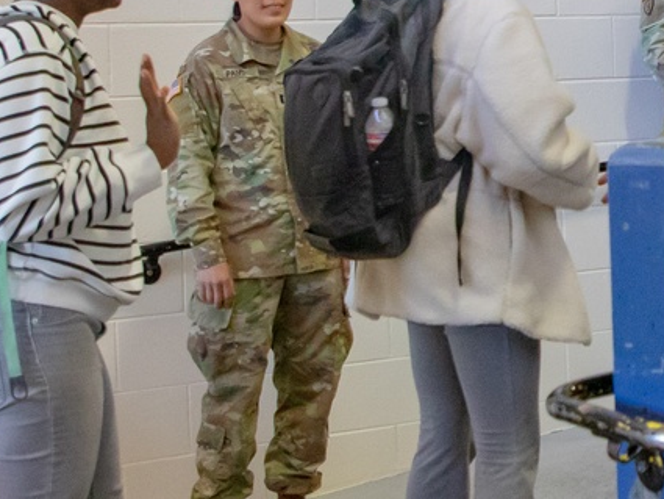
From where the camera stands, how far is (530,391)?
2.49 meters

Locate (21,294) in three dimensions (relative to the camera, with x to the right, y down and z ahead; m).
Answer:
(-0.44, 0.06, 1.99)

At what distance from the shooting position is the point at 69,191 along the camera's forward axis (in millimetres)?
1917

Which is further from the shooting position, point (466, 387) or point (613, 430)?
point (466, 387)

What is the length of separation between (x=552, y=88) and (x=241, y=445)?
1461mm

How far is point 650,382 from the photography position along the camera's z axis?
4.59ft

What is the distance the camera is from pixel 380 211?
2.43 m

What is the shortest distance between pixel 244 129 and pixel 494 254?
45.4 inches

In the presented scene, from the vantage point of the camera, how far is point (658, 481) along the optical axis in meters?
1.40

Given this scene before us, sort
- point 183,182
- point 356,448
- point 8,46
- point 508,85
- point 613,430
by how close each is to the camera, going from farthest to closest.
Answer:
point 356,448, point 183,182, point 508,85, point 8,46, point 613,430

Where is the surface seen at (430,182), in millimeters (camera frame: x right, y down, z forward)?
(172, -118, 2460)

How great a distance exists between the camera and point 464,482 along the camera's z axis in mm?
2651

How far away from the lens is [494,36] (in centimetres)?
238

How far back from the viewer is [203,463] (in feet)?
11.4

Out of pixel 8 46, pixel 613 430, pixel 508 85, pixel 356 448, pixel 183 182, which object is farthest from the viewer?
pixel 356 448

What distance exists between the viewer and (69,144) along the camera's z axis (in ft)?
6.55

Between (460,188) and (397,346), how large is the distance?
5.46 feet

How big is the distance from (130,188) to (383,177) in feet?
1.89

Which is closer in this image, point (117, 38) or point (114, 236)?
point (114, 236)

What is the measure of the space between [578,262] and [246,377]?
1.37 metres

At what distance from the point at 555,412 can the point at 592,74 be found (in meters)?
3.00

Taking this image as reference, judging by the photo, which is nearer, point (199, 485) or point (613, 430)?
point (613, 430)

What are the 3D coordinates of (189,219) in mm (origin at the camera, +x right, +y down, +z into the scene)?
(-343, -72, 3380)
